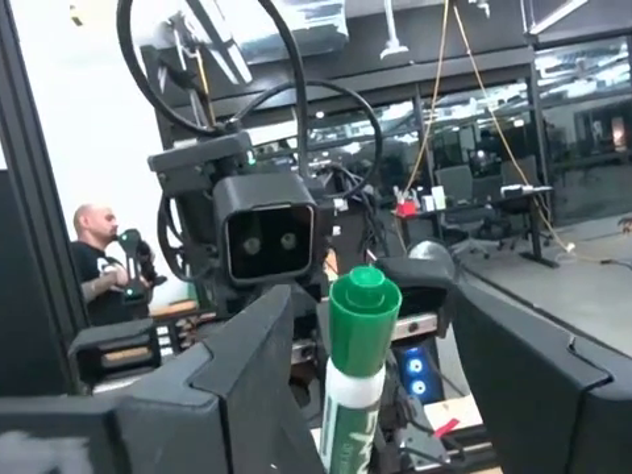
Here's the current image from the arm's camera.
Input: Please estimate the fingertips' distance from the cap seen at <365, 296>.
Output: 0.9 centimeters.
